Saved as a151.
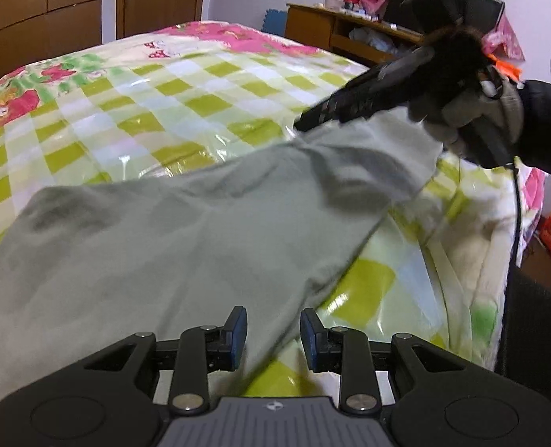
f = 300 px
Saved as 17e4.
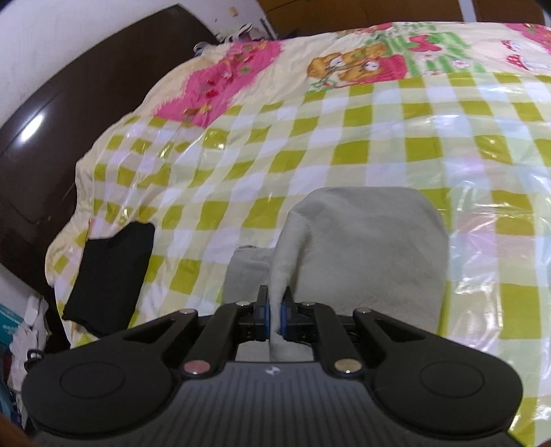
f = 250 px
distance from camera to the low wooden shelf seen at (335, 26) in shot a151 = 126.8 centimetres.
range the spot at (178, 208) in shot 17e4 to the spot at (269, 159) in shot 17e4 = 20.4 centimetres.
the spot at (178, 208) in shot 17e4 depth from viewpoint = 49.5 centimetres.
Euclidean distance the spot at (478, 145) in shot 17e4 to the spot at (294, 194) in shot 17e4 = 28.2 centimetres.
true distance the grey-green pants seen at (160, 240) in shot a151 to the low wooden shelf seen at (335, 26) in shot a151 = 154.4 centimetres.
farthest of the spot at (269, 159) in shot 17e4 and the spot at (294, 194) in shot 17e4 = The spot at (269, 159) in shot 17e4.
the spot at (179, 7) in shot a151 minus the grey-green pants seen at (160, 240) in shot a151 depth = 203.4 centimetres.
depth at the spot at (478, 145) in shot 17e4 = 24.8 centimetres.
